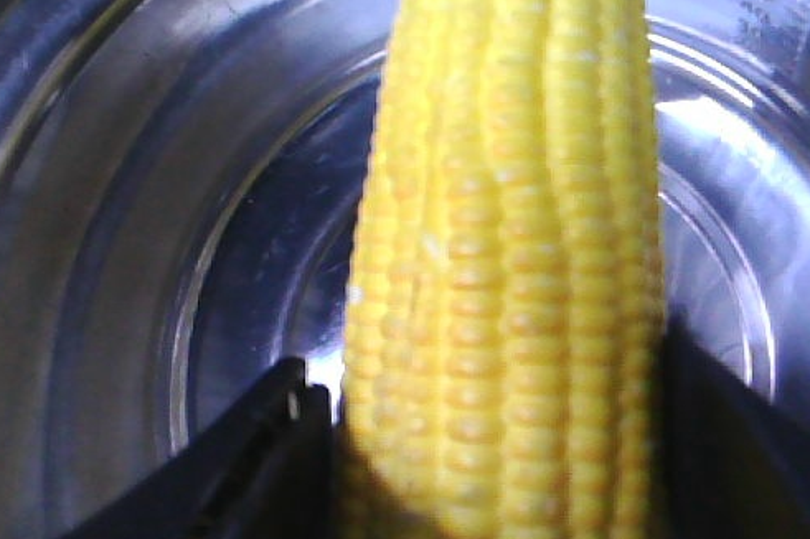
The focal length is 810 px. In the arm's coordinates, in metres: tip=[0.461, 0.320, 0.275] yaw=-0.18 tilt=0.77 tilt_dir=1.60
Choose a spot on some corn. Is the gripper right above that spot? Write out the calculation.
Corn: at (503, 323)
Where the gripper would land: (495, 411)
Offset right in the picture ≈ 0.006 m
Offset up in the picture ≈ 0.007 m
Picture right, in the arm's axes = (cos(yaw), sin(yaw)) = (cos(-0.18), sin(-0.18)) = (0.984, -0.179)
Picture up, in the arm's axes = (-sin(yaw), cos(yaw)) = (0.179, 0.984)
Move = offset right × picture right + offset up × picture up = 0.006 × (0.984, -0.179) + 0.007 × (0.179, 0.984) = (0.007, 0.006) m
Target = tip + move = (0.461, 0.320) + (0.007, 0.006) = (0.468, 0.326) m
Distance to move = √(0.007² + 0.006²) = 0.009 m
Lined up (within 0.02 m)? 0.009 < 0.02, so yes
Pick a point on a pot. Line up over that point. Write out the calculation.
Pot: at (167, 60)
Where the gripper would land: (495, 411)
Offset right in the picture ≈ -0.080 m
Offset up in the picture ≈ 0.086 m
Picture right, in the arm's axes = (cos(yaw), sin(yaw)) = (cos(-0.18), sin(-0.18)) = (0.984, -0.179)
Picture up, in the arm's axes = (-sin(yaw), cos(yaw)) = (0.179, 0.984)
Move = offset right × picture right + offset up × picture up = -0.080 × (0.984, -0.179) + 0.086 × (0.179, 0.984) = (-0.063, 0.099) m
Target = tip + move = (0.461, 0.320) + (-0.063, 0.099) = (0.398, 0.419) m
Distance to move = √((-0.063)² + 0.099²) = 0.117 m
Lined up before moving (within 0.02 m)? 0.117 ≥ 0.02, so no
